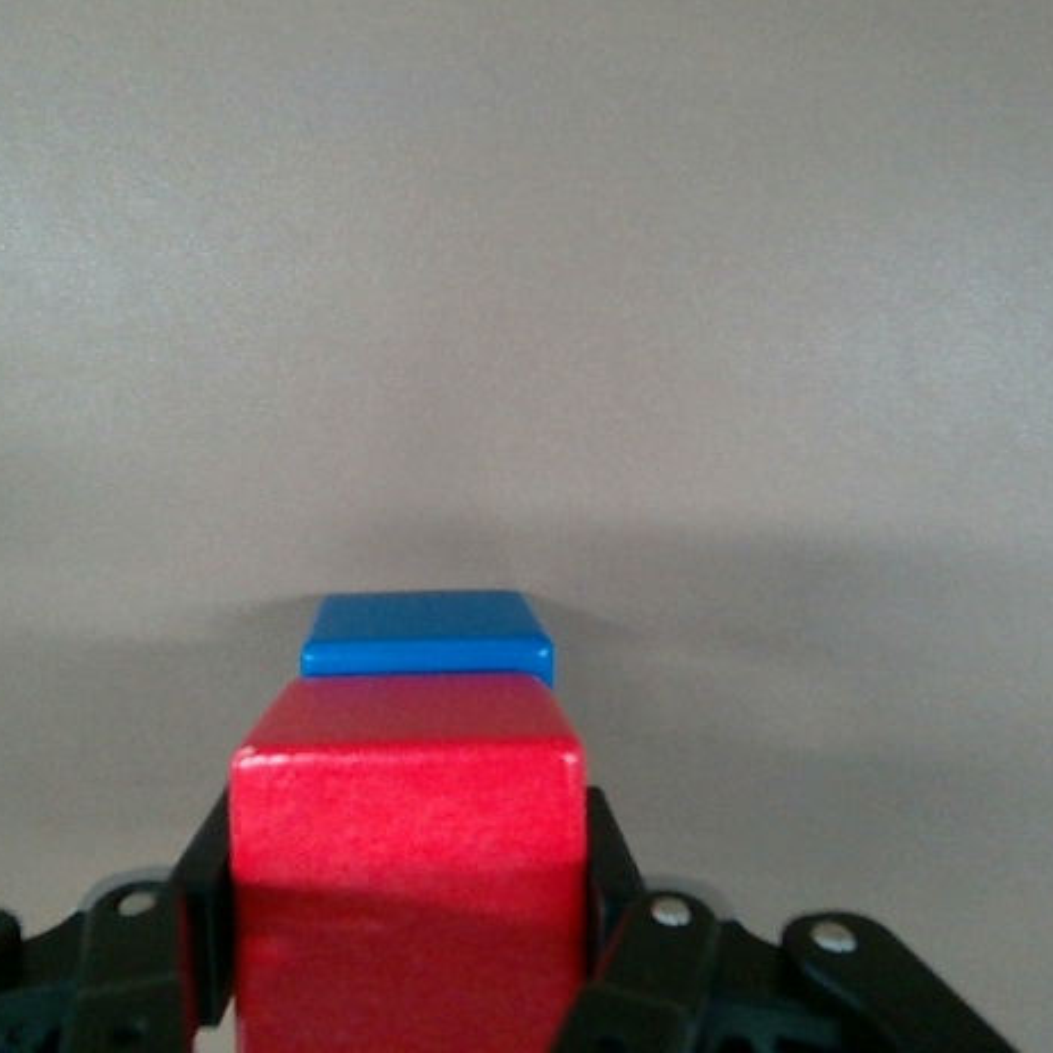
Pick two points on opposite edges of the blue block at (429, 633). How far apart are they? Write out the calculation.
True size ≈ 5.2 cm
Endpoints: (309, 628), (552, 639)
Size in pixels = √((552 - 309)² + (639 - 628)²) = 243 px
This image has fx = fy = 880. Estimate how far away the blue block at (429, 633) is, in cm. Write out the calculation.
Depth = focal length · true size / size in pixels = 880 · 5.2 / 243 = 18.8 cm
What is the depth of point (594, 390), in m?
0.213
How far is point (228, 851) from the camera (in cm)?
13.6
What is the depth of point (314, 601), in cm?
21.4
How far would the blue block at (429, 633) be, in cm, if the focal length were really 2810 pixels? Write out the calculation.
Depth = focal length · true size / size in pixels = 2810 · 5.2 / 243 = 60.1 cm
